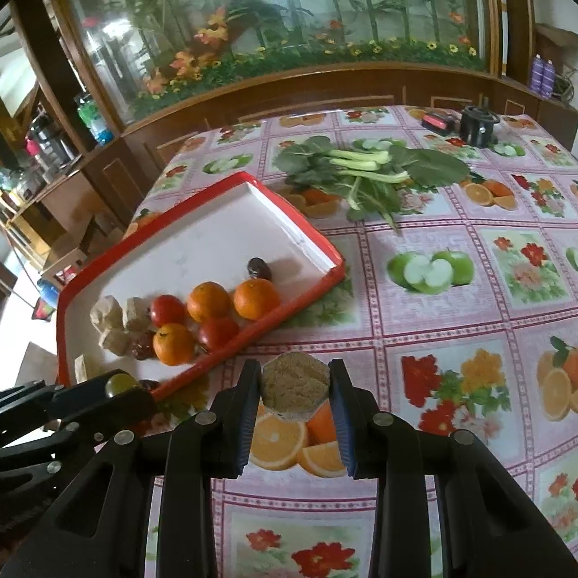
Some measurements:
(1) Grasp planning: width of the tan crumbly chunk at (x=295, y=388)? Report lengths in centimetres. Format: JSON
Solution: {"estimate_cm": 2.7}
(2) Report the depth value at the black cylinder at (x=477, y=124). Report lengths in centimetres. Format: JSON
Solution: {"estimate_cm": 28.9}
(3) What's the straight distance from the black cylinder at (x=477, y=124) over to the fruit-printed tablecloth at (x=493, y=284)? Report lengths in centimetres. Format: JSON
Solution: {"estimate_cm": 29.4}
